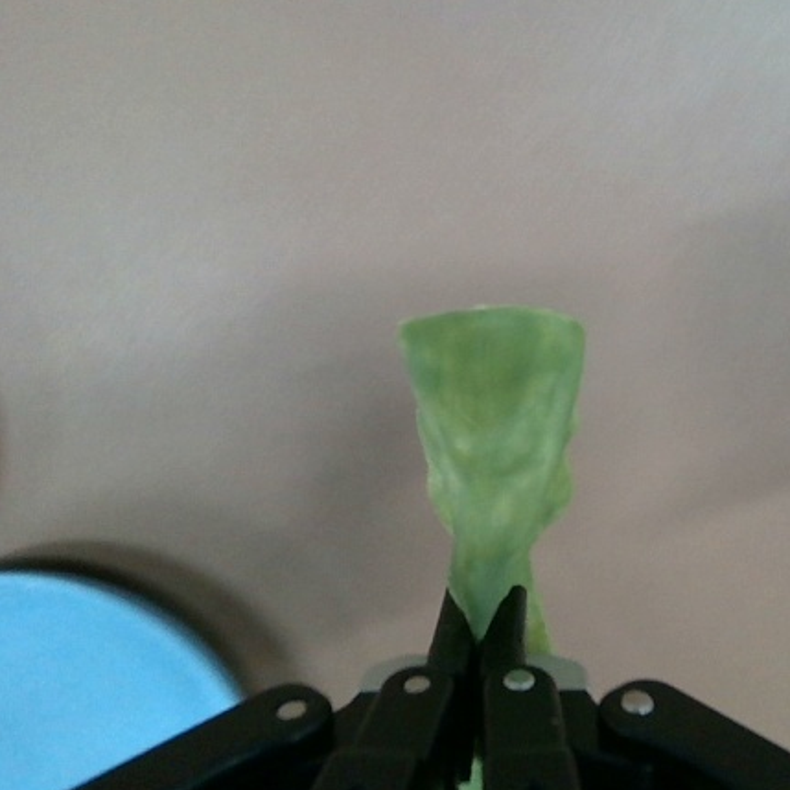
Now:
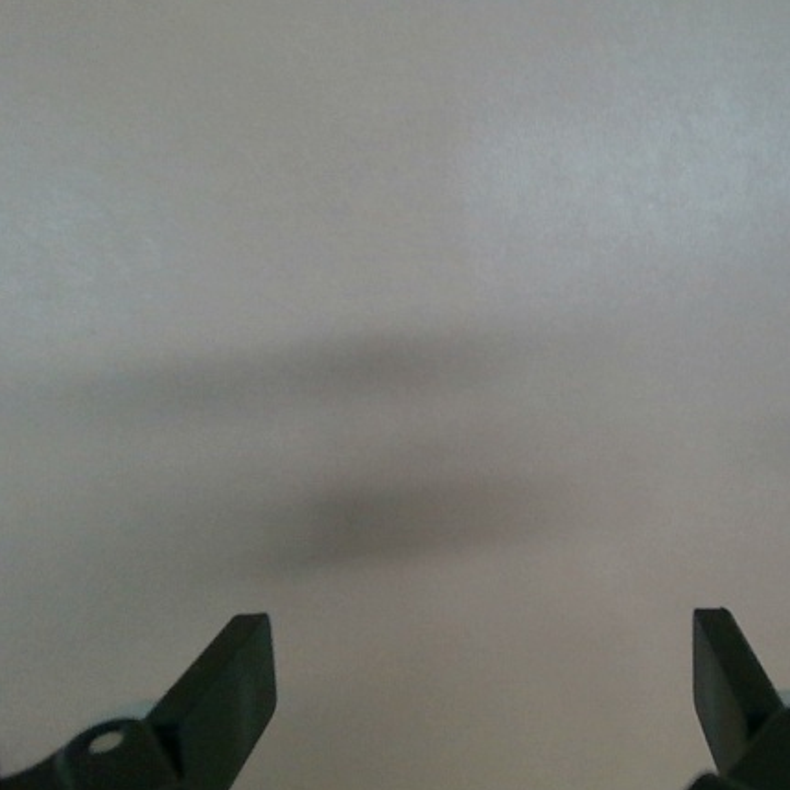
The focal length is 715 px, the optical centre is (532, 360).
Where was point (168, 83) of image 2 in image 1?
out of view
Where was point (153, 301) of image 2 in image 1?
[536, 281]
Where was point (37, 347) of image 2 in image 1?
[401, 372]
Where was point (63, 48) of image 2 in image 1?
out of view
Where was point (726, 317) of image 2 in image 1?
out of view
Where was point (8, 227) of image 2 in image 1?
[339, 229]
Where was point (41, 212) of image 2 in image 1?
[376, 200]
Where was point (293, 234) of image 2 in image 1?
[707, 152]
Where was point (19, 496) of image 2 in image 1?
[411, 555]
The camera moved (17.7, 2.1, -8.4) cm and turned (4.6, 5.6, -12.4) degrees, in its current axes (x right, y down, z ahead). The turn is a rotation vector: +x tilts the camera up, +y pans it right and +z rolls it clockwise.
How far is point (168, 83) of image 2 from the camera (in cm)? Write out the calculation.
In image 1: out of view, so can't triangulate
Depth ≈ 35.6 cm
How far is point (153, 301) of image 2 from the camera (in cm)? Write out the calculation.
In image 1: (536, 281)
Lens distortion: small
Corrected for the turn = (536, 281) rotated by (-4.6, -5.6, 12.4) degrees = (477, 333)
Shift in x = 477 − 153 = 324 px
Pixels from centre = 477 − 532 = -55 px
Depth = (focal length × move right − pixels from centre × move ahead) ÷ shift = (715 × 17.7 − (-55) × (-8.4)) ÷ 324 = (12655.5 − 462) ÷ 324 = 12193.5 ÷ 324 = 37.6 cm
